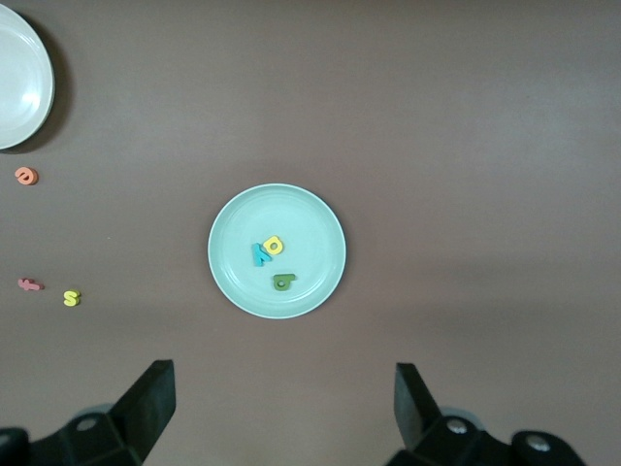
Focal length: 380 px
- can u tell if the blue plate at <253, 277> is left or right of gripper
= left
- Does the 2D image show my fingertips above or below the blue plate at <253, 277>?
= below
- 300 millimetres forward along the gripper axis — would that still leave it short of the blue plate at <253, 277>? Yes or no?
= yes
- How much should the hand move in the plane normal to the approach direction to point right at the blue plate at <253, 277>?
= 75 millimetres left, 51 millimetres down
